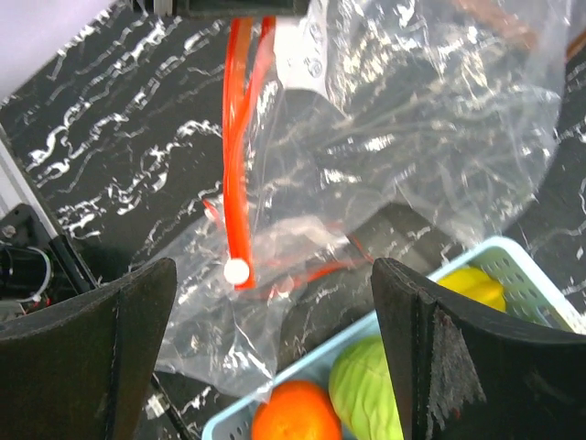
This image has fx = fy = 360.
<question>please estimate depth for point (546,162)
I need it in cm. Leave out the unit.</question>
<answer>35.9</answer>
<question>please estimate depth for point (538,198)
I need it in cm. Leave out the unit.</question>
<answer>35.4</answer>
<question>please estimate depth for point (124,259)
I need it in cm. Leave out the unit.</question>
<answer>42.8</answer>
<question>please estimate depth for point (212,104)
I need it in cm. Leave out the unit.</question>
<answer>44.9</answer>
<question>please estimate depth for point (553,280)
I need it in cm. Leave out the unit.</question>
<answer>33.7</answer>
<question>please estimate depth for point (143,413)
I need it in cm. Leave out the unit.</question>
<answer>38.7</answer>
